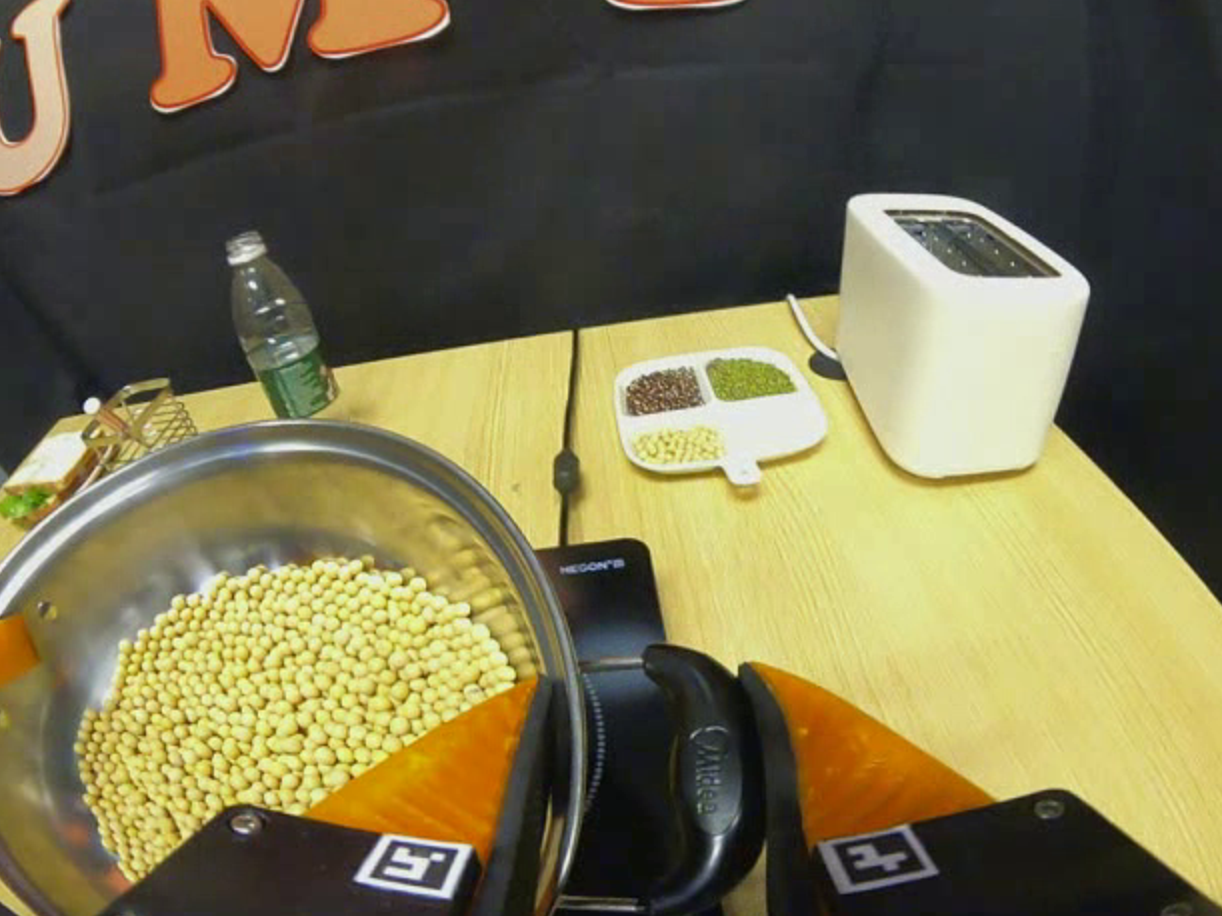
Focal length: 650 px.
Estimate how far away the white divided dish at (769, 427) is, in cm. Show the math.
Actual size ≈ 16.1 cm
Opposite edges: (619, 431), (821, 406)
Size in pixels = √((821 - 619)² + (431 - 406)²) = 204 px
Distance = focal length × actual size / size in pixels = 650 × 16.1 / 204 = 51.3 cm
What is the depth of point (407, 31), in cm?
53.2
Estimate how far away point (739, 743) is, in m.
0.114
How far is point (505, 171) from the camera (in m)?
0.654
